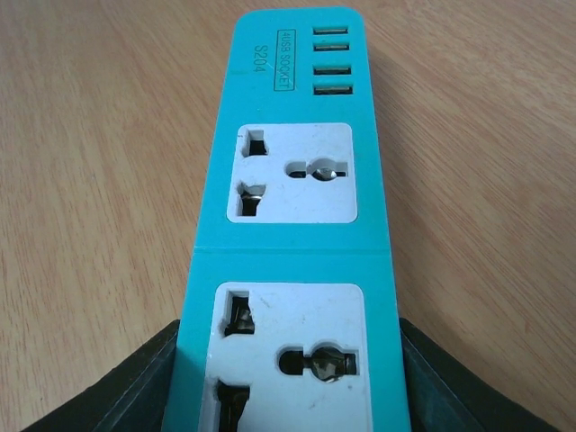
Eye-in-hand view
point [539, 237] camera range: 0.112 metres.
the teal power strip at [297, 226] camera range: 0.088 metres.
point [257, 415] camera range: 0.067 metres.
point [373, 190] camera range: 0.092 metres.
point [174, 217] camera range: 0.133 metres.
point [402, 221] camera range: 0.120 metres.
